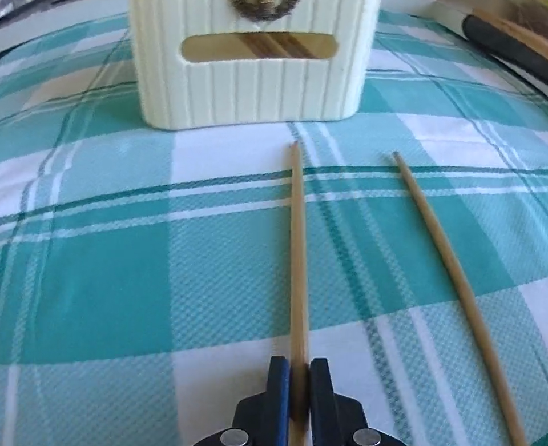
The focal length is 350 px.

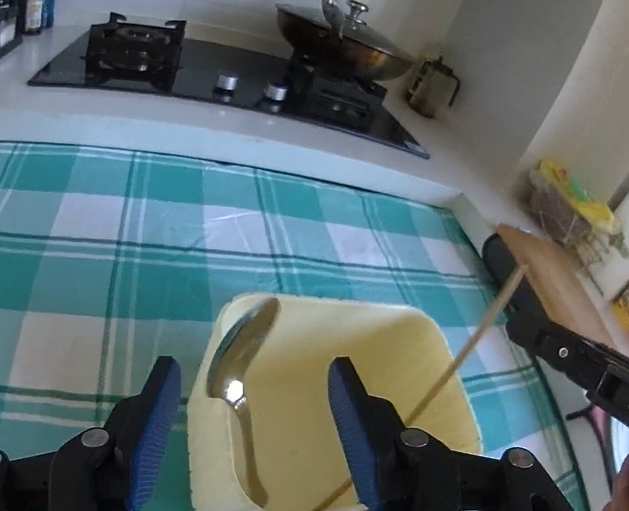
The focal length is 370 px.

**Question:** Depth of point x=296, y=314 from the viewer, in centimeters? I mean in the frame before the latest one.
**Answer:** 13.4 cm

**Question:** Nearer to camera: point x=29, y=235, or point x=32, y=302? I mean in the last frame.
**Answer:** Point x=32, y=302

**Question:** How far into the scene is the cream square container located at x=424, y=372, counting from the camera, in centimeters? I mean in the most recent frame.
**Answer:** 25.3 cm

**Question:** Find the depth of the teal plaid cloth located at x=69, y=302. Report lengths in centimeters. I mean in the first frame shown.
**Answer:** 13.6 cm

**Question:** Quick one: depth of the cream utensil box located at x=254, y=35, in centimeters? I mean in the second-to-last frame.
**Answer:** 19.4 cm

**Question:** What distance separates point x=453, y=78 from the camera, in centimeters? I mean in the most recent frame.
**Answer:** 95.3 cm

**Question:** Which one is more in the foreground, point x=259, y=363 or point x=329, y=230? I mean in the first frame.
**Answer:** Point x=259, y=363

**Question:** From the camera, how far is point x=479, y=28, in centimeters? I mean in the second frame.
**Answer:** 87.4 cm

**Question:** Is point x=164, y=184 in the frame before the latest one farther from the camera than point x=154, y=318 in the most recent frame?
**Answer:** No

